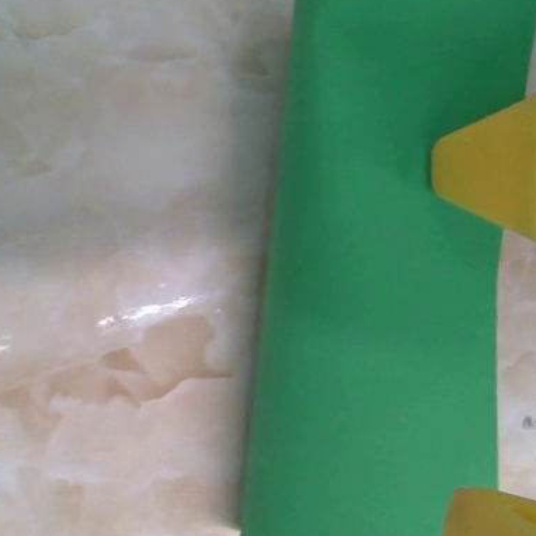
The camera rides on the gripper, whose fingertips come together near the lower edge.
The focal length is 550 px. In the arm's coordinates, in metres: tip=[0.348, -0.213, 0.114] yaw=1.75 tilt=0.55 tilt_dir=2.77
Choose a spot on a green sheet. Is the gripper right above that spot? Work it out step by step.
Green sheet: pixel (376, 406)
Going straight down, the gripper lands at: (113, 410)
Offset right in the image ≈ 0.071 m
Offset up in the image ≈ 0.006 m
Image right, in the arm's axes = (cos(yaw), sin(yaw)) = (cos(1.75), sin(1.75)) = (-0.178, 0.984)
Image up, in the arm's axes = (-sin(yaw), cos(yaw)) = (-0.984, -0.178)
Move = offset right × image right + offset up × image up = 0.071 × (-0.178, 0.984) + 0.006 × (-0.984, -0.178) = (-0.019, 0.069) m
Goal = tip + move = (0.348, -0.213) + (-0.019, 0.069) = (0.329, -0.144) m
Distance to move = √((-0.019)² + 0.069²) = 0.072 m
Lined up (within 0.02 m)? 0.072 ≥ 0.02, so no
